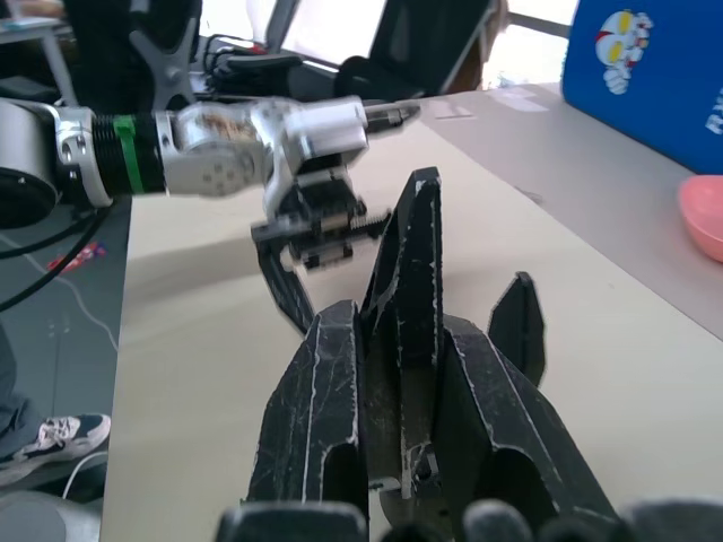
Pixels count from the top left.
- Which lies at the greater depth: the spot at pixel (634, 42) or the spot at pixel (442, 358)? Answer in a sentence.
- My answer is the spot at pixel (634, 42).
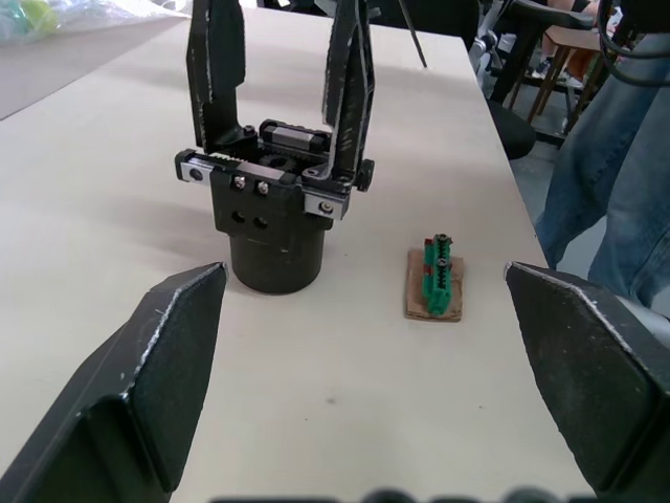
- Which lies at the greater depth: the spot at pixel (355, 169) or the spot at pixel (474, 129)? Answer in a sentence.
- My answer is the spot at pixel (474, 129).
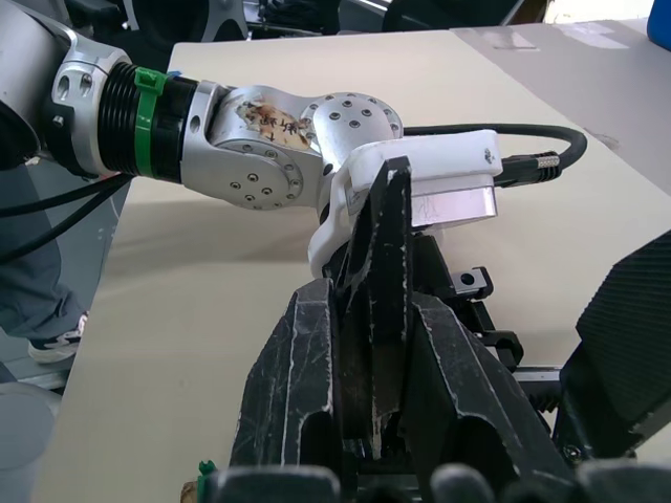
- Which lies at the greater depth: the spot at pixel (425, 267) or the spot at pixel (242, 108)? Answer in a sentence.
- My answer is the spot at pixel (242, 108).
